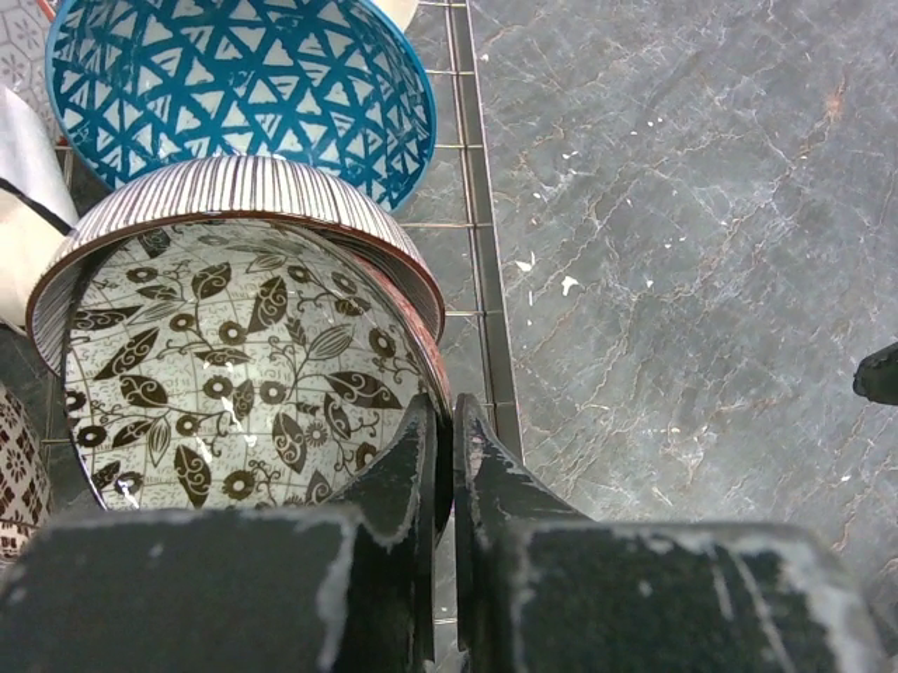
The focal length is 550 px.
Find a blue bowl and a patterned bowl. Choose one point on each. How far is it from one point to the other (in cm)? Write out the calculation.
Blue bowl: pixel (157, 83), depth ≈ 18.9 cm
Patterned bowl: pixel (239, 379), depth ≈ 17.9 cm
Gap in the image plane ≈ 10.8 cm
Depth gap = 18.9 − 17.9 = 1.0 cm
Total distance = √(gap in the image plane² + depth gap²) = √(10.8² + 1.0²) = 10.8 cm
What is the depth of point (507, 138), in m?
0.301
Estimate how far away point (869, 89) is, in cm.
35.8
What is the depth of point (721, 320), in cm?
29.6
